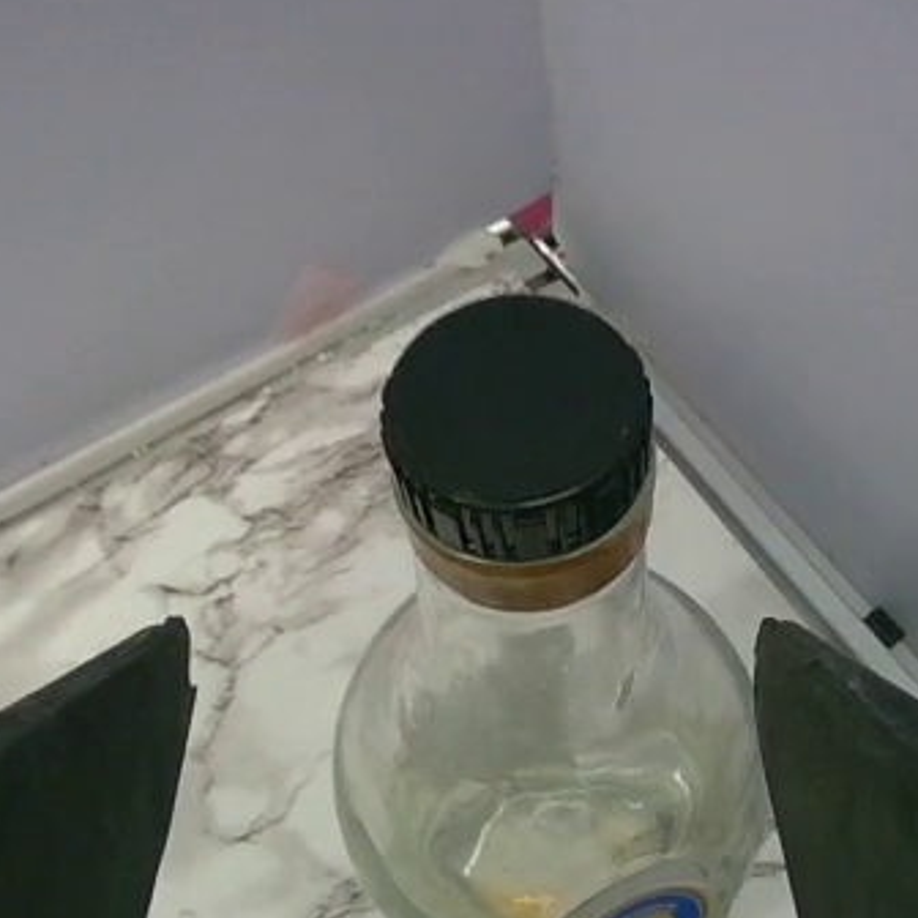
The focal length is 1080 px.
1. Judging by the picture, is the gripper right of the bottle or left of it?
Left
2. Tell me the move, in the camera's own directions (left/right, up/down, forward/back), that brings the bottle at x=547, y=777 to where the black cap at x=517, y=411 is. [centimetres]
Left 0.5cm, up 5.1cm, back 5.7cm
